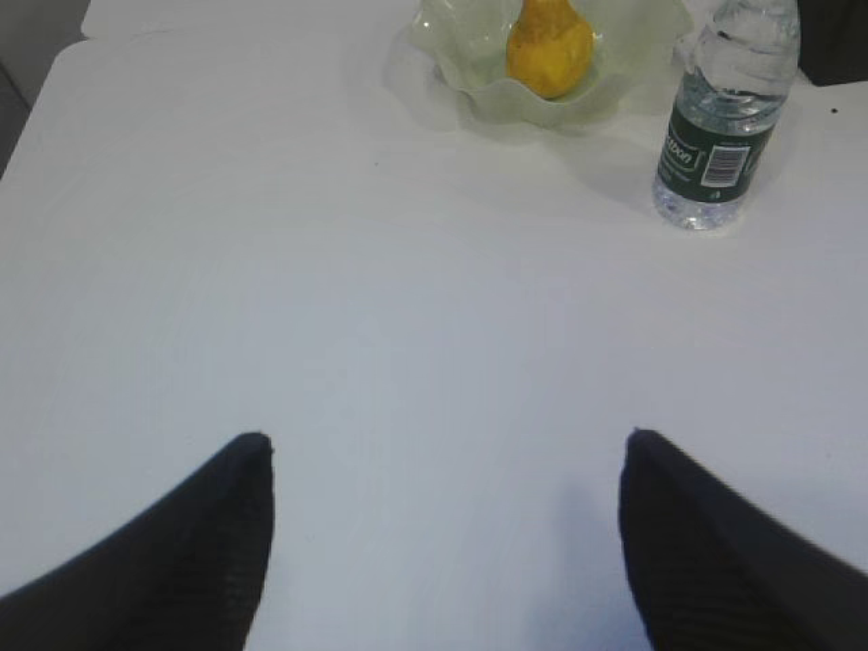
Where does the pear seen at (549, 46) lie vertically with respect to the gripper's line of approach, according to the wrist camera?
Up: 72 millimeters.
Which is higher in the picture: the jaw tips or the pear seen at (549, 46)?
The pear seen at (549, 46).
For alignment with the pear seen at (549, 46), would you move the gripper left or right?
Right.
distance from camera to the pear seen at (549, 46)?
Approximately 492 millimeters.
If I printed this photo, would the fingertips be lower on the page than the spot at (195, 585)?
No.
